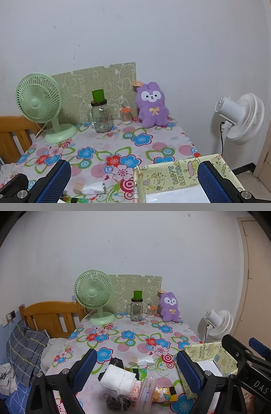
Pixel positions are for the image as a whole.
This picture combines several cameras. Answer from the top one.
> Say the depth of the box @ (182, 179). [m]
Somewhere near 0.316m.
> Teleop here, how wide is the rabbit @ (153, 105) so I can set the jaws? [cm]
Approximately 12.7cm.
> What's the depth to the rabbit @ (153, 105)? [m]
Approximately 0.672m.
